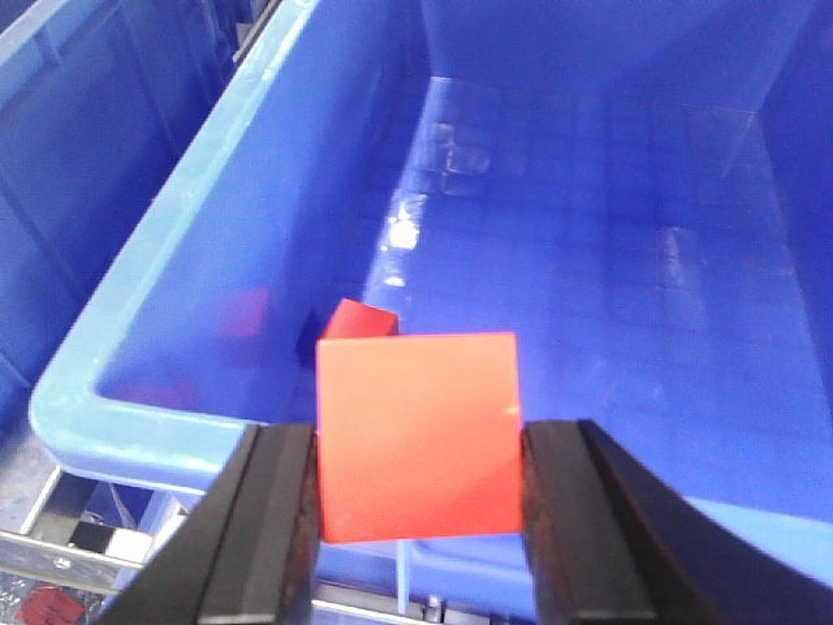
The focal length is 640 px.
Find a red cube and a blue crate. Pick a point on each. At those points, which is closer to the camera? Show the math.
Red cube: at (417, 436), depth ≈ 10.5 cm
Blue crate: at (171, 417), depth ≈ 19.0 cm
Compare the depths: 10.5 < 19.0
Closer to the camera: red cube
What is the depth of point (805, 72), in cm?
48.1
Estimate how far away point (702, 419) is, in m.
0.370
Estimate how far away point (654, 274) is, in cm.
44.0
